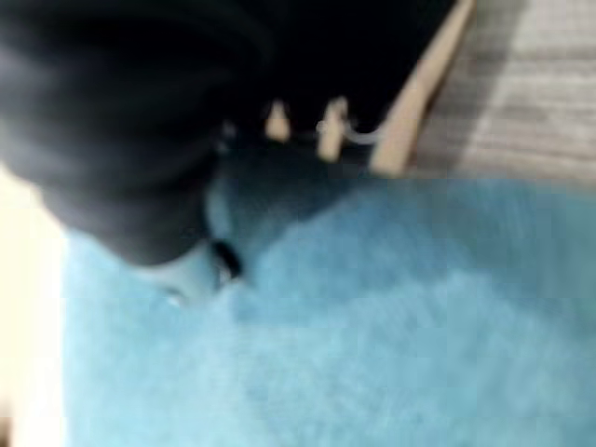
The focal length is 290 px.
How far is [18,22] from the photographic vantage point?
87 millimetres

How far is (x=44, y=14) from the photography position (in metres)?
0.087
